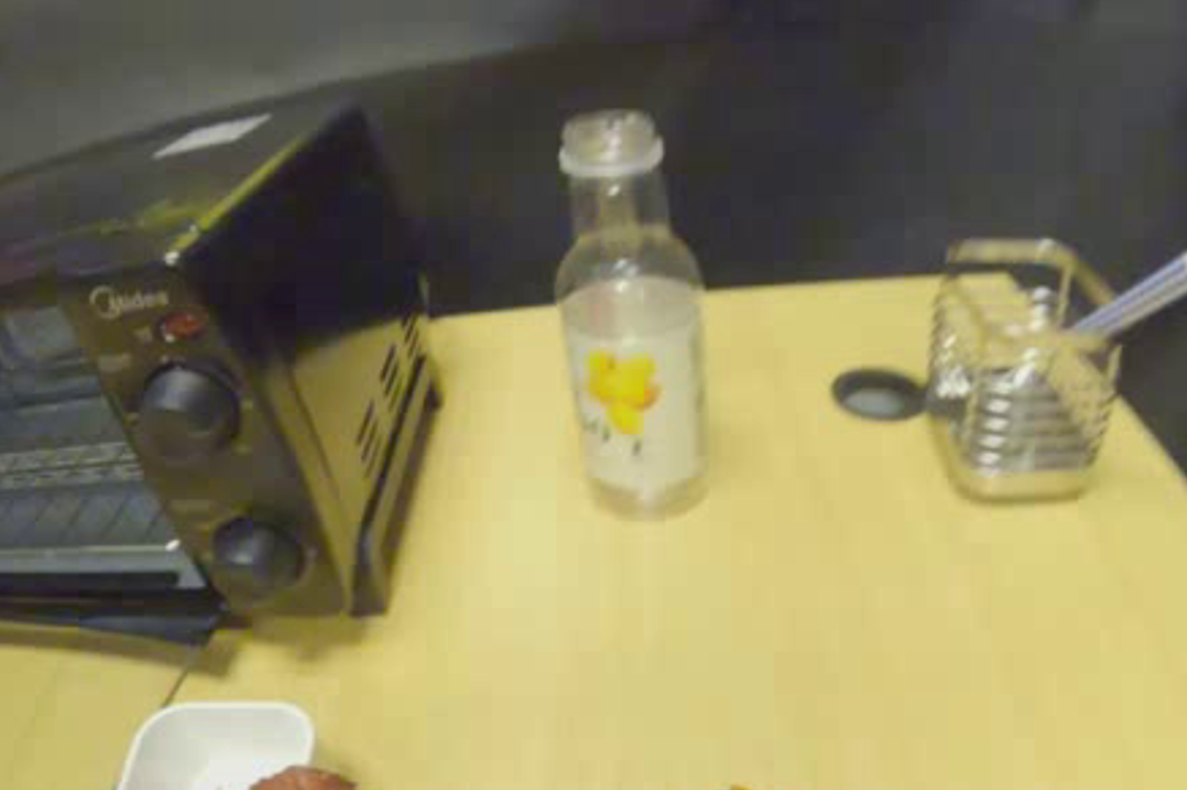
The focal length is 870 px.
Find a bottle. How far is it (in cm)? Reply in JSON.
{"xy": [634, 270], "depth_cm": 33.3}
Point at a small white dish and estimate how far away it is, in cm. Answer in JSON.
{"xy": [210, 745], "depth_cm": 28.5}
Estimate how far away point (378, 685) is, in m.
0.342
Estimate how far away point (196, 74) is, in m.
0.592
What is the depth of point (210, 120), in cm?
61.6
